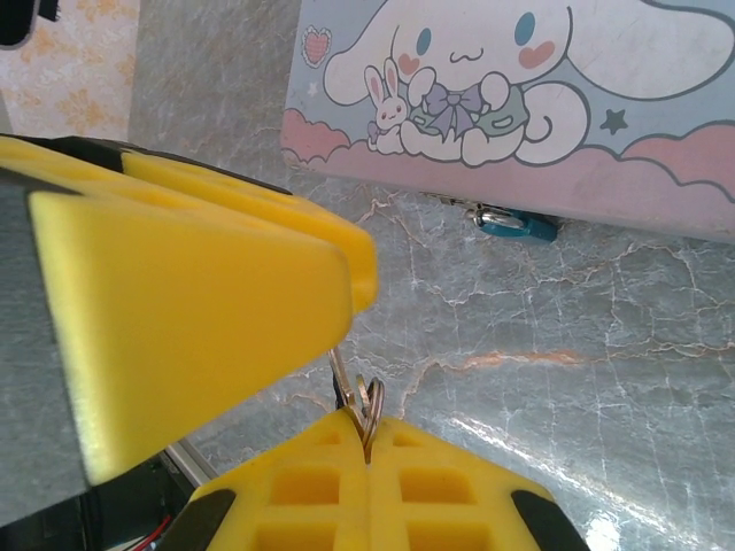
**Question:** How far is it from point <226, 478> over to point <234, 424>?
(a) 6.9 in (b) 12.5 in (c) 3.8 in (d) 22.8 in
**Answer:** (b) 12.5 in

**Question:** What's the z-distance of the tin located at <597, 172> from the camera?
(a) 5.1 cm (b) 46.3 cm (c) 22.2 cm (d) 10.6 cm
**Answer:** (d) 10.6 cm

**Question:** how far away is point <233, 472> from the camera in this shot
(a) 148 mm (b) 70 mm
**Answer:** (b) 70 mm

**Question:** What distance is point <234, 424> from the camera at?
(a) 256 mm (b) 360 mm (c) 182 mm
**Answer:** (b) 360 mm

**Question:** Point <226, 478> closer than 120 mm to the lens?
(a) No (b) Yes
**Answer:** (b) Yes

